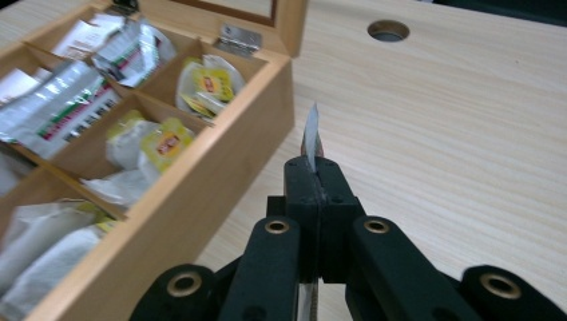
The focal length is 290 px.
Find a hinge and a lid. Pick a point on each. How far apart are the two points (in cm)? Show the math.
Hinge: at (238, 42), depth ≈ 22.6 cm
Lid: at (272, 18), depth ≈ 20.8 cm
Offset across the image ≈ 2.8 cm
Depth offset = 22.6 − 20.8 = 1.8 cm
Total distance = √(offset across the image² + depth offset²) = √(2.8² + 1.8²) = 3.3 cm
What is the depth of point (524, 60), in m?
0.303
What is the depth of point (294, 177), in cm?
9.4
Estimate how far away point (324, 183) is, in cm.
8.8
